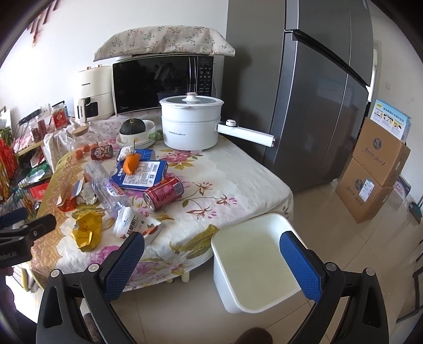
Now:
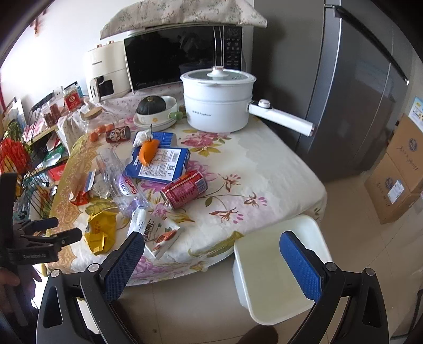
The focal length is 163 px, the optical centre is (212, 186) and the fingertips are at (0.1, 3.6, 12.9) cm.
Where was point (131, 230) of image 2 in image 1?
[117, 228]
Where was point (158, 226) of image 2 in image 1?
[141, 223]
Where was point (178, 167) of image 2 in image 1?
[158, 176]
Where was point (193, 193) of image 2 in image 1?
[171, 194]
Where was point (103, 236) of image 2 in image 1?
[90, 233]
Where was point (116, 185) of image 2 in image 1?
[104, 189]
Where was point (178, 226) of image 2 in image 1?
[159, 222]
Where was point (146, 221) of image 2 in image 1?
[131, 217]
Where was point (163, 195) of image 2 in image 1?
[145, 196]
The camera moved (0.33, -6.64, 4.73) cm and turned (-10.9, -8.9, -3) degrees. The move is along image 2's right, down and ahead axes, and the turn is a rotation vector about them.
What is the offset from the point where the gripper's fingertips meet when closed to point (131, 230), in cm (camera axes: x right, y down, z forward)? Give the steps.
In image 1: (117, 228)
Lens distortion: significant, but it mostly cancels in the depth
Corrected for the turn = (117, 228) rotated by (10.9, 8.9, 3) degrees = (149, 190)
Parallax in y = 190 - 230 = -40 px
Pixels from centre = 190 - 186 = 4 px
Depth = (focal length * move down - pixels from centre * move ahead) / parallax = (163 * (-6.64) - 4 * 4.73) / (-40) = (-1082.32 - 18.92) / (-40) = -1101.24 / (-40) = 27.5 cm
Right of the camera ~ -15.4 cm
Down from the camera ~ 8.4 cm
From the fingertips = (right, down, depth) - fingertips = (-15.4, 8.4, 27.5) - (0.1, 3.6, 12.9) = (-15.5, 4.8, 14.6) cm
Between the fingers? no
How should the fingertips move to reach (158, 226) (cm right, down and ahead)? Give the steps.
In image 1: (141, 223)
Lens distortion: small
Corrected for the turn = (141, 223) rotated by (10.9, 8.9, 3) degrees = (170, 187)
Parallax in y = 187 - 226 = -39 px
Pixels from centre = 187 - 186 = 1 px
Depth = (focal length * move down - pixels from centre * move ahead) / parallax = (163 * (-6.64) - 1 * 4.73) / (-39) = (-1082.32 - 4.73) / (-39) = -1087.05 / (-39) = 27.9 cm
Right of the camera ~ -9.8 cm
Down from the camera ~ 7.4 cm
From the fingertips = (right, down, depth) - fingertips = (-9.8, 7.4, 27.9) - (0.1, 3.6, 12.9) = (-9.9, 3.8, 15.0) cm
Between the fingers? no
